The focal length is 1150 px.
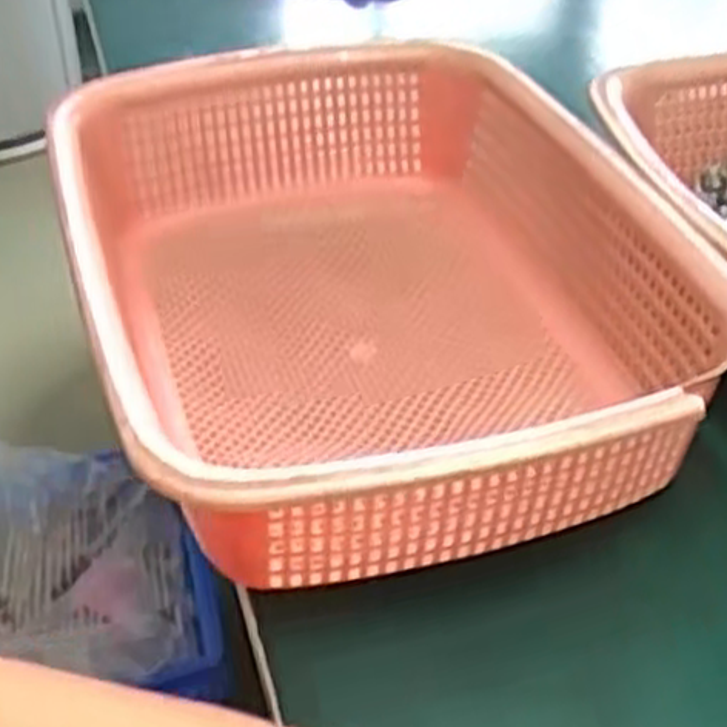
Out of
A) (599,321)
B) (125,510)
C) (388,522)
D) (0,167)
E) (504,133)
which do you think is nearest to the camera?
(388,522)

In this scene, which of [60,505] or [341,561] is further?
[60,505]

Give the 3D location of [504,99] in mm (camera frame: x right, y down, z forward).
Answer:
(65, -123, 529)

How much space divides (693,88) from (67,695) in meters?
0.404

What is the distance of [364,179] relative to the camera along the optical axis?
57.9cm

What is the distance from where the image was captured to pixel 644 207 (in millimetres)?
438

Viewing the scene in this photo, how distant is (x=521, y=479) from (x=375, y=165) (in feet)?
0.871

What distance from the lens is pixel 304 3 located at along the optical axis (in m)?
0.874

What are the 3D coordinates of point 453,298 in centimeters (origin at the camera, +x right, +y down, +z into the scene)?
(4.1, -3.0, 52.0)

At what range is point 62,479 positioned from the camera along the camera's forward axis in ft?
3.927

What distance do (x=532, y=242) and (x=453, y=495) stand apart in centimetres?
17.3

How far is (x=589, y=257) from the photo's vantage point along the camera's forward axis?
46.1 centimetres

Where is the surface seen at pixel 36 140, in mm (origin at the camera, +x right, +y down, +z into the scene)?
(-594, -404, 2096)

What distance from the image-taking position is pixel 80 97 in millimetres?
502

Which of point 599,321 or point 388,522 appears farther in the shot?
point 599,321

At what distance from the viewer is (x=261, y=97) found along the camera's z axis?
552mm

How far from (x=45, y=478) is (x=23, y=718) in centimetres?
95.8

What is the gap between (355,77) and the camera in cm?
54.6

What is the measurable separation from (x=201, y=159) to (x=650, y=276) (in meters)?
0.243

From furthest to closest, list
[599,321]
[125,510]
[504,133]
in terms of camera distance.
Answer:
[125,510], [504,133], [599,321]

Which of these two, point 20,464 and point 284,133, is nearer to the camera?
point 284,133

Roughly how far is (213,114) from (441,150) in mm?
112

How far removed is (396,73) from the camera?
1.808 ft
